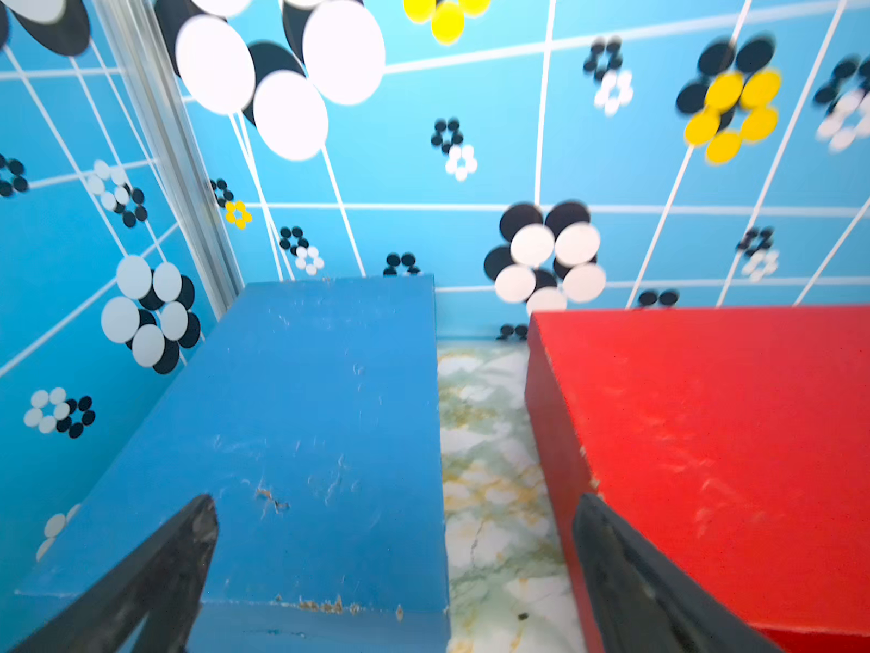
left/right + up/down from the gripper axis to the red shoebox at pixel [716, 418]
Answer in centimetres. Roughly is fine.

right 23 cm, down 9 cm

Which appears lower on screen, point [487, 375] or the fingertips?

the fingertips

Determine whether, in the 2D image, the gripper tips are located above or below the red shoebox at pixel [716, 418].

below

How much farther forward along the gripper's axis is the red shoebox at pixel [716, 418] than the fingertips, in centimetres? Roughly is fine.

approximately 13 cm

